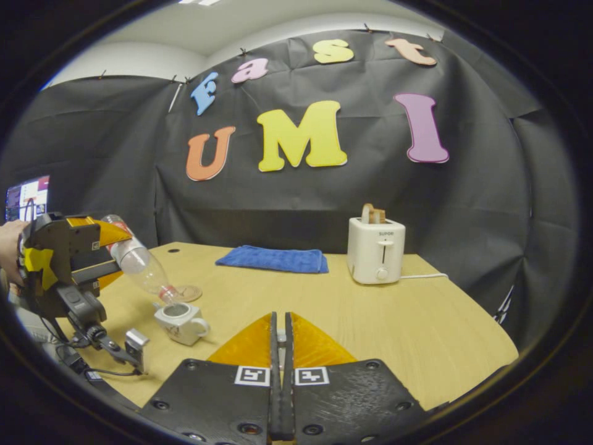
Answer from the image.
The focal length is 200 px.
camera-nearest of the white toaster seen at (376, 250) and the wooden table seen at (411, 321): The wooden table
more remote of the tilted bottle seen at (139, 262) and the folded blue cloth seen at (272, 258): The folded blue cloth
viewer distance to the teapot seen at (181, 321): 196 millimeters
